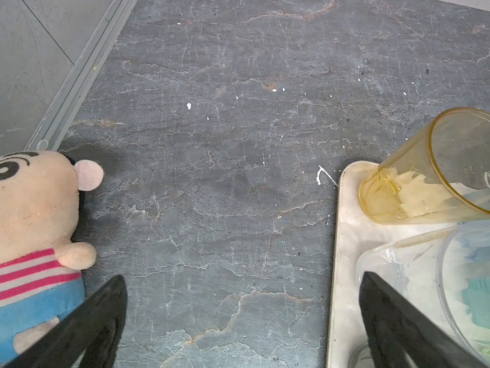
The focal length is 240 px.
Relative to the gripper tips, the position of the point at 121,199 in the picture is higher.
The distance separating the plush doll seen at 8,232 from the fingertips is 22.7 cm.
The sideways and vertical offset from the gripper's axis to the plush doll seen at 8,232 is 19.9 cm to the left and 5.9 cm down.
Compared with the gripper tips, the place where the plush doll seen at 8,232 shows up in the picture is higher.
